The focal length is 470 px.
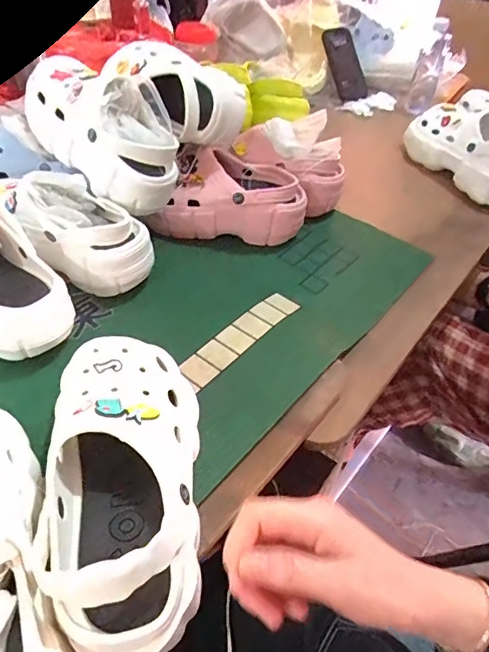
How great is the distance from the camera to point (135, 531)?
1.102 feet

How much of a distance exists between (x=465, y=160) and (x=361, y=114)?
1.021 ft

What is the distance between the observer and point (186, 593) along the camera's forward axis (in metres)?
0.314

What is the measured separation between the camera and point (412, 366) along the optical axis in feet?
2.678

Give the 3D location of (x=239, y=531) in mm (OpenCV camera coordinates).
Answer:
(-3, 119, 271)

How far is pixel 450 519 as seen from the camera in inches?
42.16

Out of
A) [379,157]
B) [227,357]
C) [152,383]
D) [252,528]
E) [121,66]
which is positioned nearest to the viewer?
[252,528]

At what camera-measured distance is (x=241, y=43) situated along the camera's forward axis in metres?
1.021

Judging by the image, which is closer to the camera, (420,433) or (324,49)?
(324,49)

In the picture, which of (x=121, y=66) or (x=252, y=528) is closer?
(x=252, y=528)

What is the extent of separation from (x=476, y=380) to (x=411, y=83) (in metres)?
0.707

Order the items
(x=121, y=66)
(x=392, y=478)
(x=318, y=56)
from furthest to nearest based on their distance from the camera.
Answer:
(x=392, y=478)
(x=318, y=56)
(x=121, y=66)

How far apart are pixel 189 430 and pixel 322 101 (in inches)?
35.64

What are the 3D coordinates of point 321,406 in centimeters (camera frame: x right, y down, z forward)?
(8.2, 8.5, 49.7)

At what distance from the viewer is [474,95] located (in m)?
0.888

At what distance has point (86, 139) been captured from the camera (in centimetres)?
57.3

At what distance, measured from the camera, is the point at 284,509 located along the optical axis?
279 millimetres

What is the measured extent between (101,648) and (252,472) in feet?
0.609

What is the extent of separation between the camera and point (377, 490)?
1090mm

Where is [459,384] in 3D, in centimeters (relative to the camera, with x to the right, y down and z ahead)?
(34.5, 9.5, 75.3)

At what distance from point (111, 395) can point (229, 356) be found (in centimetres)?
16.8

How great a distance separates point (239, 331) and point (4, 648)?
0.356 metres

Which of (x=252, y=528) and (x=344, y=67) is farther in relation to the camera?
(x=344, y=67)
